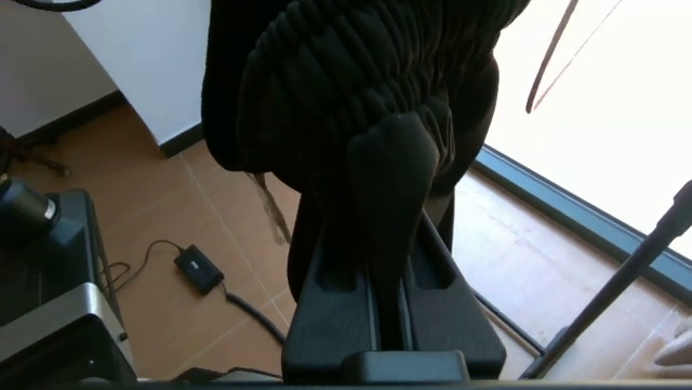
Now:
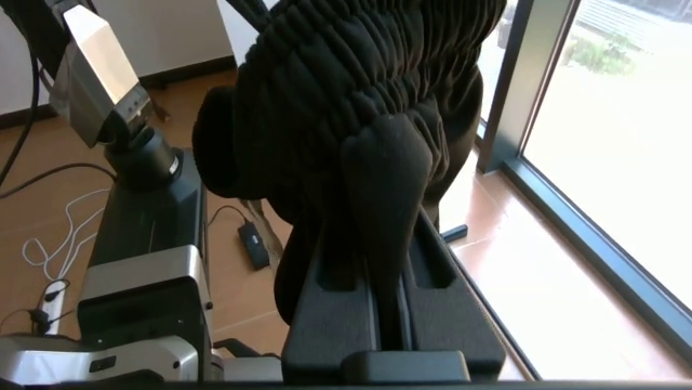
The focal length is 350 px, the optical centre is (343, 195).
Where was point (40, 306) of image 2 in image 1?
out of view
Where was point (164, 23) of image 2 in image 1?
[29, 71]
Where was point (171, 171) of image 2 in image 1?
[48, 217]
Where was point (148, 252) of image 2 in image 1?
[39, 306]
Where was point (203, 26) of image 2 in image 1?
[77, 65]
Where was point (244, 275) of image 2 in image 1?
[193, 302]
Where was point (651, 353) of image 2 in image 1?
[568, 247]
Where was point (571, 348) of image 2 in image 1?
[506, 265]
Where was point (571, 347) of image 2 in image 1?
[506, 264]
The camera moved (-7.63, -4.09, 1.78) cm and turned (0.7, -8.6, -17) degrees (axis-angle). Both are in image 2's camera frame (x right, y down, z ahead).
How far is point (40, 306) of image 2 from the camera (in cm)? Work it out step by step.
Same point in image 1: out of view, so can't triangulate
Depth ≈ 132.6 cm
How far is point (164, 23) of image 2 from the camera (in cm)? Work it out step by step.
Same point in image 1: (29, 71)
Lens distortion: small
With the camera's turn undone = (29, 71) rotated by (-0.7, 8.6, 17) degrees = (156, 18)
Disparity in x = 156 - 164 = -8 px, too small to triangulate
Depth ≈ 233.4 cm
